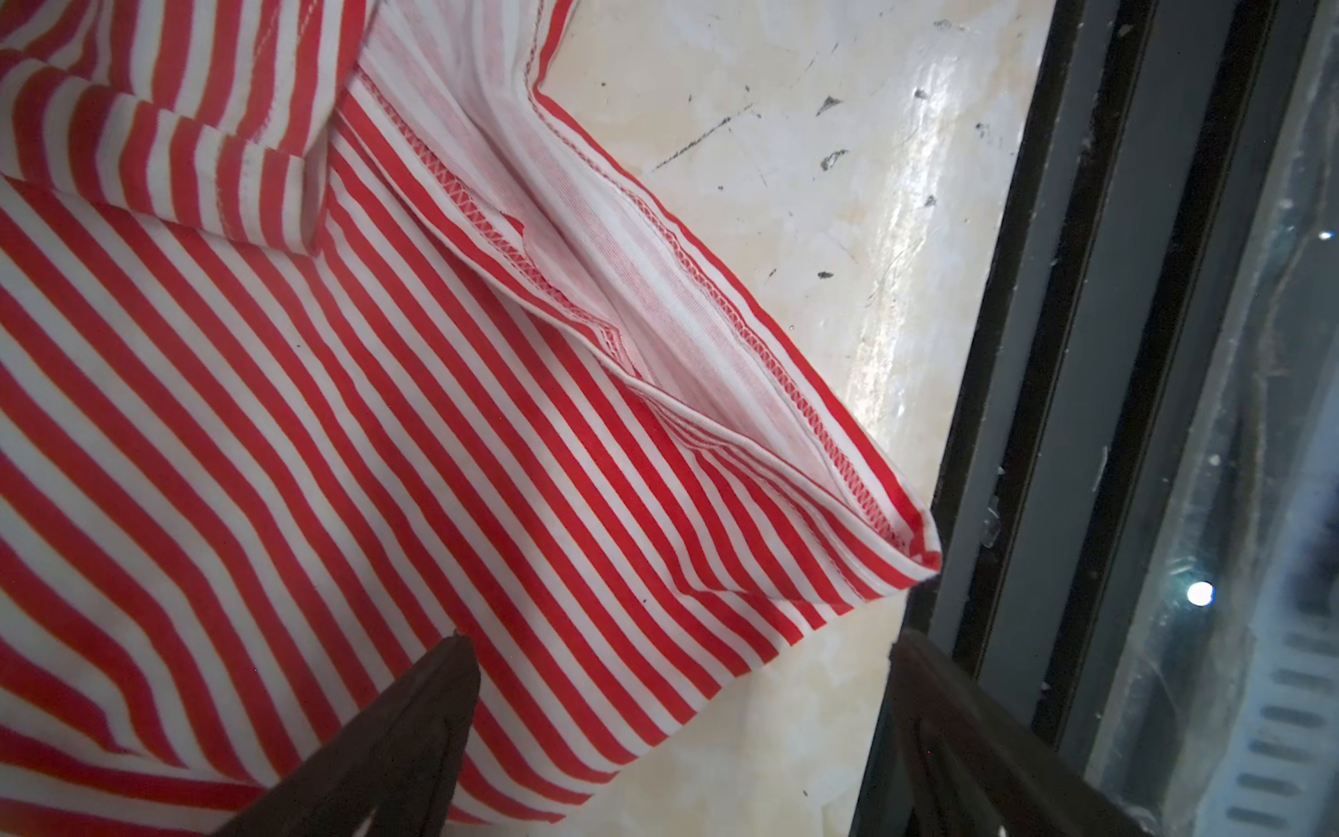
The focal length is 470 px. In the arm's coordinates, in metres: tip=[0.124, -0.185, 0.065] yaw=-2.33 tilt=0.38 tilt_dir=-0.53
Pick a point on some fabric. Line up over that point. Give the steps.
Fabric: at (397, 390)
Going straight down, the gripper lands at: (688, 560)
Error right in the image ≈ -0.087 m
Error up in the image ≈ 0.051 m
Image right, in the arm's axes = (cos(yaw), sin(yaw)) = (cos(-2.33), sin(-2.33)) = (-0.688, -0.725)
Image up, in the arm's axes = (-sin(yaw), cos(yaw)) = (0.725, -0.688)
Move = error right × image right + error up × image up = -0.087 × (-0.688, -0.725) + 0.051 × (0.725, -0.688) = (0.097, 0.028) m
Goal = tip + move = (0.124, -0.185) + (0.097, 0.028) = (0.221, -0.157) m
Distance to move = √(0.097² + 0.028²) = 0.101 m
Already lined up (within 0.02 m)? 0.101 ≥ 0.02, so no
